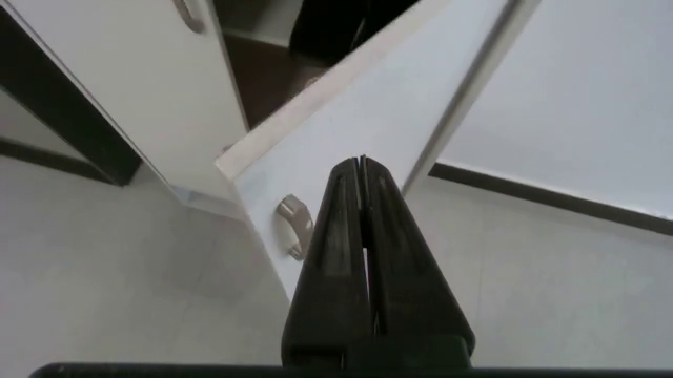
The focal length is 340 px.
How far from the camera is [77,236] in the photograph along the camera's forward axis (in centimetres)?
93.1

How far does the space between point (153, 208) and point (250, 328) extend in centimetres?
44.0

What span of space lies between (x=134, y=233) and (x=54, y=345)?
304 mm

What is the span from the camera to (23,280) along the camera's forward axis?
2.878 ft

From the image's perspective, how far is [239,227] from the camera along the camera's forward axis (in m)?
0.943

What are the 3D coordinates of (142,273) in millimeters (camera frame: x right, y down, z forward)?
(-499, 227, 895)

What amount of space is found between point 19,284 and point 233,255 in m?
0.542

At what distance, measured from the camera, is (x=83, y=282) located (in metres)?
0.880

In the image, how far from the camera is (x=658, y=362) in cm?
82.8

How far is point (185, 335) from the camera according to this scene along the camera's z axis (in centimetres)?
83.2

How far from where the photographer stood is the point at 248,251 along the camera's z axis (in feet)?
3.011

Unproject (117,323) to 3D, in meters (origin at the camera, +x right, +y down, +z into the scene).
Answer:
(-0.530, 0.337, 0.838)

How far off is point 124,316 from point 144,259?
0.144m

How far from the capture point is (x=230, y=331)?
839 millimetres

